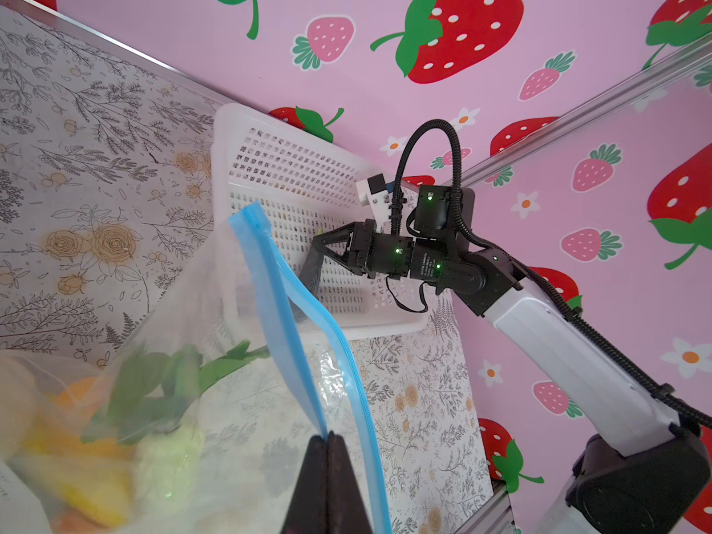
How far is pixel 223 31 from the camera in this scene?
410 mm

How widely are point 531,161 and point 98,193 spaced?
0.867m

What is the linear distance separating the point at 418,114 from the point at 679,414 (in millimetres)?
562

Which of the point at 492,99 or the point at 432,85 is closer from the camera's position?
the point at 432,85

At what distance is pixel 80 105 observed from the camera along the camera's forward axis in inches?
12.55

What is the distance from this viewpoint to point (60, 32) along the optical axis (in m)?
0.325

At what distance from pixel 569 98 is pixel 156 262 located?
2.692 feet

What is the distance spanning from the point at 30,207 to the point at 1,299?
8.7cm

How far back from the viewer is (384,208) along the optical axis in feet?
1.532

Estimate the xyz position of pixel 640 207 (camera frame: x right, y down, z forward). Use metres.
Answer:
(0.545, -0.105, 0.641)

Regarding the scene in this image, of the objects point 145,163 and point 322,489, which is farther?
point 145,163

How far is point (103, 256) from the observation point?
0.967ft

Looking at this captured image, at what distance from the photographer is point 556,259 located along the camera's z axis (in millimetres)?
726

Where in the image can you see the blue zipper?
(278, 301)

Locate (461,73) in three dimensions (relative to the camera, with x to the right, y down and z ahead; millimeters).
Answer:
(183, -318, 565)

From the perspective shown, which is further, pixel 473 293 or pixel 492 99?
pixel 492 99

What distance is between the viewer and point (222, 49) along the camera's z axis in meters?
0.430

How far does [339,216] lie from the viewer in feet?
1.896
